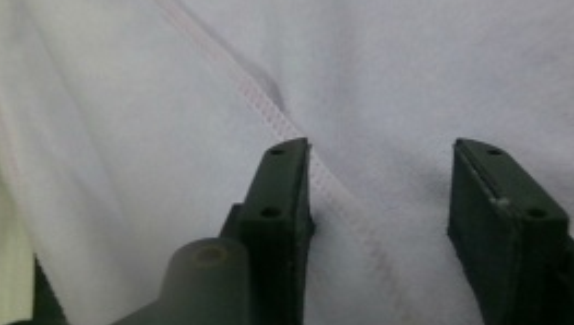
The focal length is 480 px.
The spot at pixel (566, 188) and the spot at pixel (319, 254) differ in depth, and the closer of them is the spot at pixel (566, 188).
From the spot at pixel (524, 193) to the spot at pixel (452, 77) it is 0.07 m.
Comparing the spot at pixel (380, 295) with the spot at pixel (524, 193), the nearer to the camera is the spot at pixel (524, 193).
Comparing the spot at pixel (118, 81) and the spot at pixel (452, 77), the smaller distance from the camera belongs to the spot at pixel (452, 77).
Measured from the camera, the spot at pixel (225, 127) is 0.17 m away.
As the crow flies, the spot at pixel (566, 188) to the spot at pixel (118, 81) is 0.16 m.
